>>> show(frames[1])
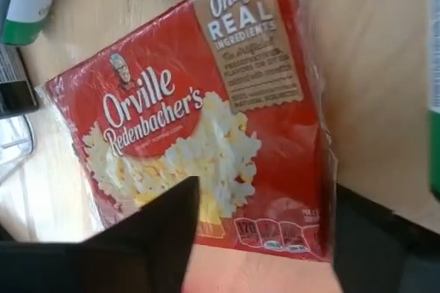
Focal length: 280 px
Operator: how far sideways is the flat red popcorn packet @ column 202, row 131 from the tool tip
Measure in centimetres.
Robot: 2.2 centimeters to the left
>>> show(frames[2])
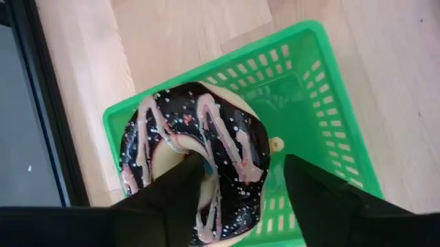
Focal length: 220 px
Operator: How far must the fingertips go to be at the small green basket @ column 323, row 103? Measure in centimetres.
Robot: around 6.9 centimeters
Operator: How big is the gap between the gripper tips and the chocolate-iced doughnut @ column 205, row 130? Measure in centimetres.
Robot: around 2.9 centimeters
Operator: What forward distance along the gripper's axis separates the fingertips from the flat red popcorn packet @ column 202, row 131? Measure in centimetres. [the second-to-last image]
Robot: around 1.2 centimeters
